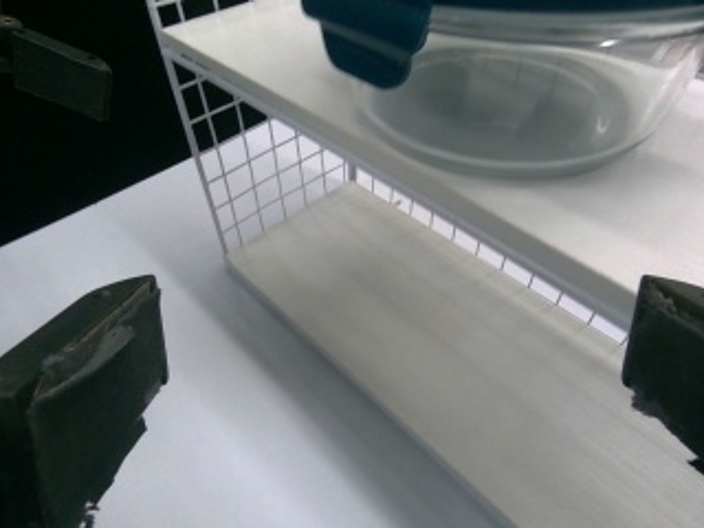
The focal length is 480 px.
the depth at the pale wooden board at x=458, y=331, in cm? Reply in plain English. The pale wooden board at x=458, y=331 lies at roughly 35.1 cm from the camera.
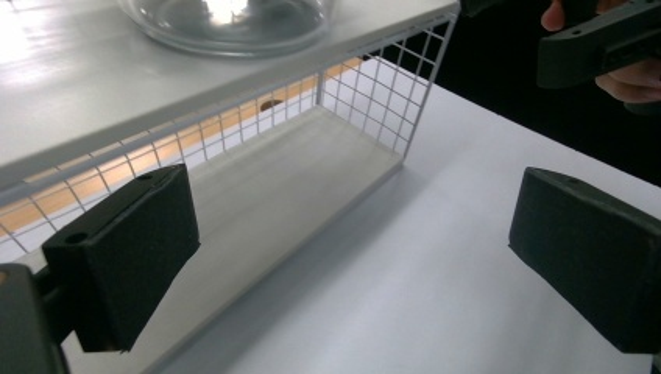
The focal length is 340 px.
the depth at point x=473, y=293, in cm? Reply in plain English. Point x=473, y=293 lies at roughly 32.4 cm from the camera.
